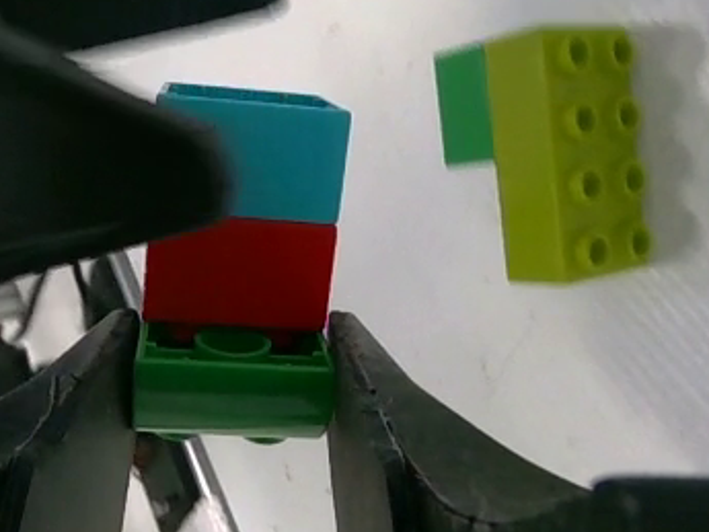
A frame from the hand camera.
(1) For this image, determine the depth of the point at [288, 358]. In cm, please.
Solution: Approximately 13.0 cm.
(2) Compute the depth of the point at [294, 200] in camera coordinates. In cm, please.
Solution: Approximately 13.0 cm.
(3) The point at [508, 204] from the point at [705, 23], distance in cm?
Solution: Approximately 6.1 cm.
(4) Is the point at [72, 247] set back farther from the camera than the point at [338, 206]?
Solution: No.
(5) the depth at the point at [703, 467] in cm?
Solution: Approximately 21.4 cm.
